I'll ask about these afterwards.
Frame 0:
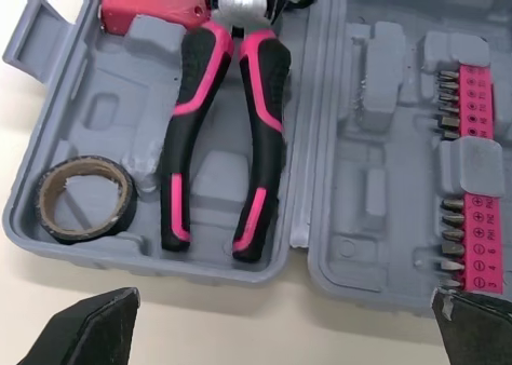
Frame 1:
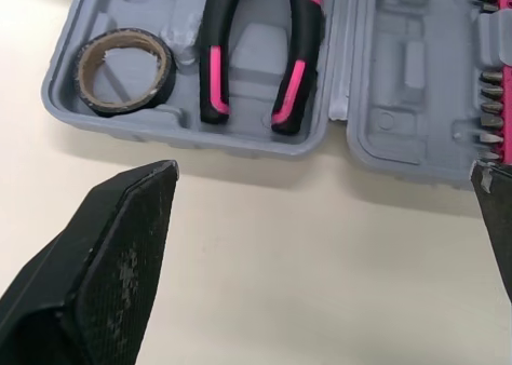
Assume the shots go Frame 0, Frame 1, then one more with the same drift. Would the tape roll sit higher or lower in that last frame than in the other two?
higher
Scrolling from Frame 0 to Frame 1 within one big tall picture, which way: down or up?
down
